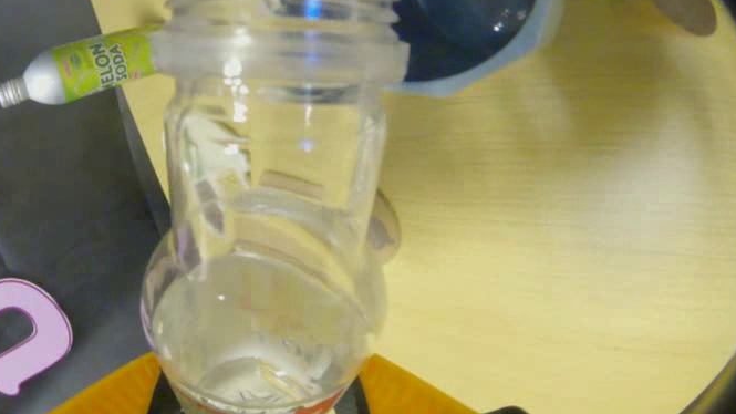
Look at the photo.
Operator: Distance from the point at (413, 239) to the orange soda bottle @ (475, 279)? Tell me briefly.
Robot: This photo doesn't show any orange soda bottle.
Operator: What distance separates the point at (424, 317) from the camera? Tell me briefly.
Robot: The point at (424, 317) sits 302 millimetres from the camera.
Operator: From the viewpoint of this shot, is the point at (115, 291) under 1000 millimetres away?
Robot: Yes
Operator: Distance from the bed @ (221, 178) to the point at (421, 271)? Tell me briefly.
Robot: I can't tell, because I don't see any bed.
